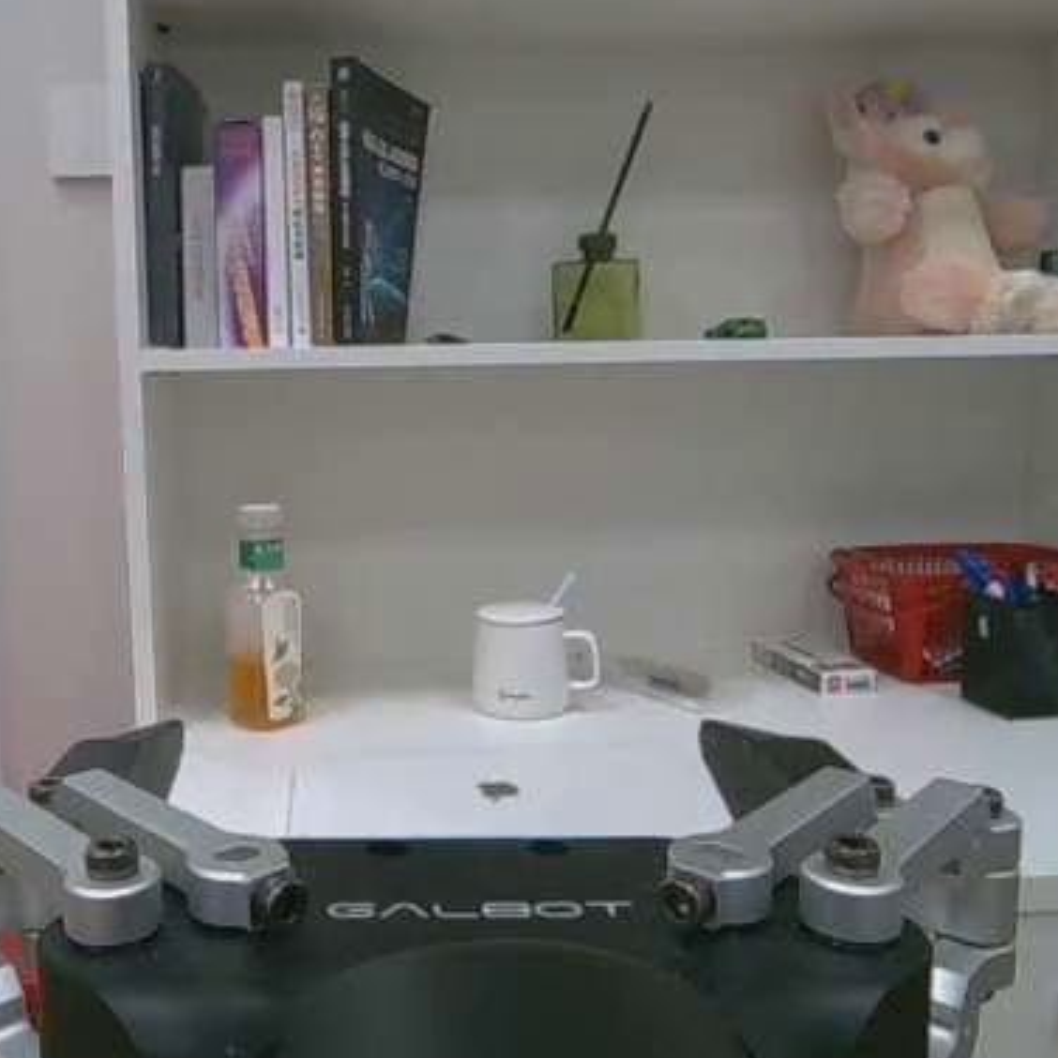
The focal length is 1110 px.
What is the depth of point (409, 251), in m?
1.167
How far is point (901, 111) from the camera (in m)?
1.121
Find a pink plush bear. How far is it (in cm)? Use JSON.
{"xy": [924, 218], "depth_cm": 109.4}
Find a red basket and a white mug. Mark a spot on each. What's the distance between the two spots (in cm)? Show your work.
Red basket: pixel (899, 592), depth ~ 109.3 cm
White mug: pixel (524, 682), depth ~ 101.7 cm
Gap across the image ~ 38.8 cm
Depth gap = 109.3 - 101.7 = 7.6 cm
Straight-line distance = sqrt(gap across the image**2 + depth gap**2) = sqrt(38.8**2 + 7.6**2) = 39.5 cm
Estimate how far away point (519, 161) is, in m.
1.189
